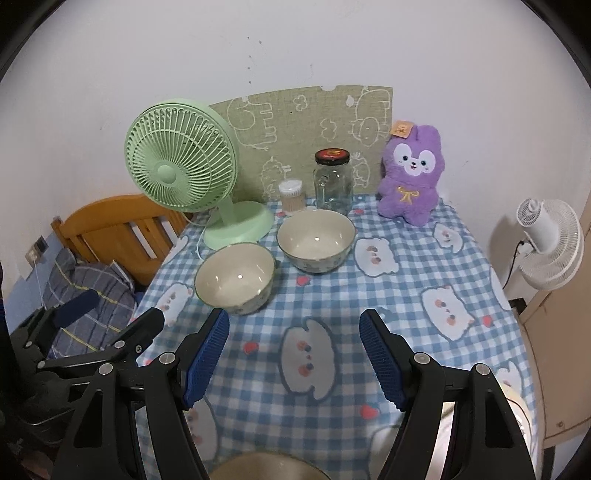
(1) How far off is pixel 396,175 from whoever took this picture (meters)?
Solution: Roughly 0.412 m.
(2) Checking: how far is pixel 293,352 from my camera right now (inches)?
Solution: Roughly 11.4 in.
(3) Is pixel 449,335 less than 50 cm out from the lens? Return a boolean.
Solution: True
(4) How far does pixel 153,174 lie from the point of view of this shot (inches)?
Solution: Roughly 11.8 in.
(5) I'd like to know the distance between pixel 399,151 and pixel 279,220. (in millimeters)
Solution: Roughly 306 mm.
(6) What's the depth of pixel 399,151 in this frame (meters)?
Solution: Roughly 0.395 m.
